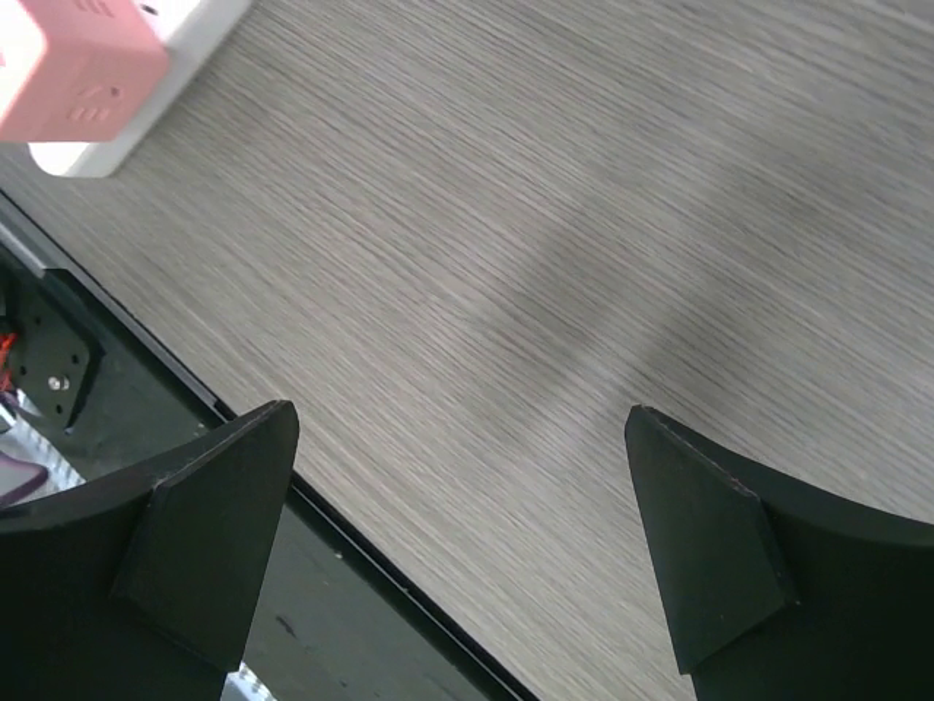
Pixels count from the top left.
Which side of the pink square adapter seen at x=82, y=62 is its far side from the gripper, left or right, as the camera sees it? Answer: Left
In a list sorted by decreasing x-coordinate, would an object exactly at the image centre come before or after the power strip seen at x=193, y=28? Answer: Before
